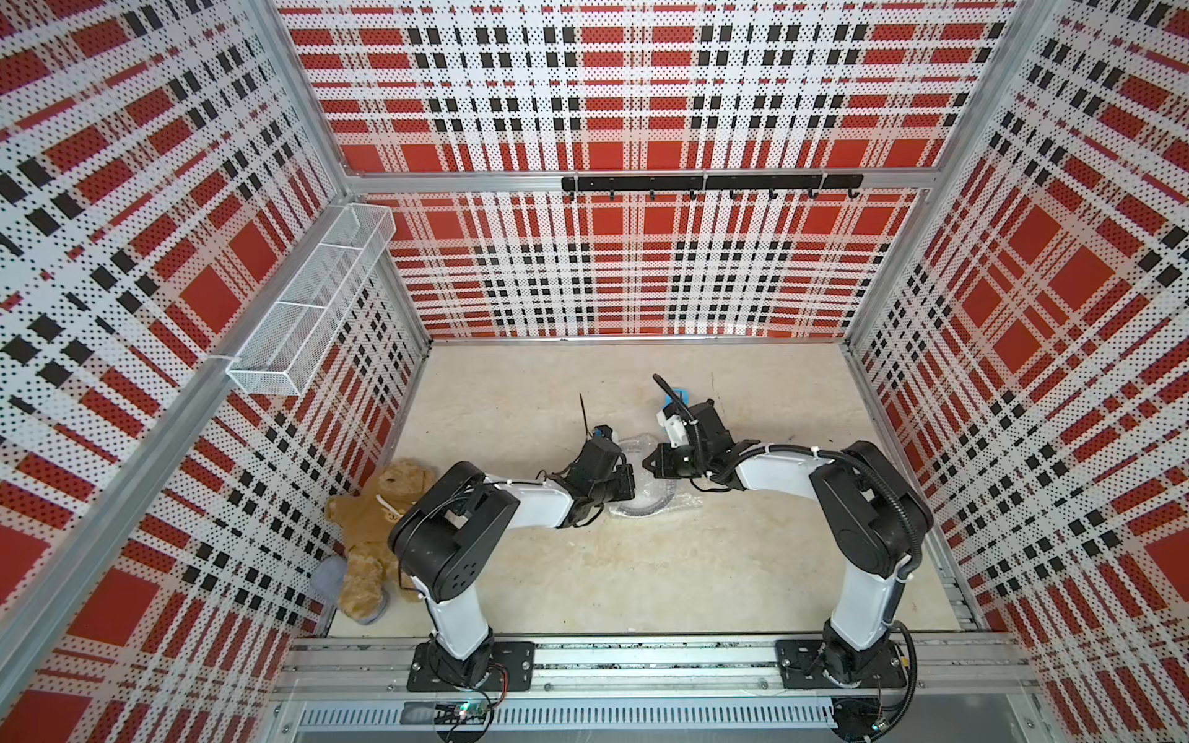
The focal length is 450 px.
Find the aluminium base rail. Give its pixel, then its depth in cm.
(632, 684), 74.7 cm
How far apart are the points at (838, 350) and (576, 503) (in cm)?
88.1
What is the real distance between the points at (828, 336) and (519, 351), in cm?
85.8
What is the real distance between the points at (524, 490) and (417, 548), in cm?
14.3
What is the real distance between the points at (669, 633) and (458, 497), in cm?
46.3
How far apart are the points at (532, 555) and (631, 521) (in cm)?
20.2
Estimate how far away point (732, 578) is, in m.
0.846
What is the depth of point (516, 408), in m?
1.093
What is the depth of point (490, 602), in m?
0.829
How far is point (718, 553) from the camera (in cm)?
87.8
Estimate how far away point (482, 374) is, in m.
1.172
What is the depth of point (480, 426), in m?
1.073
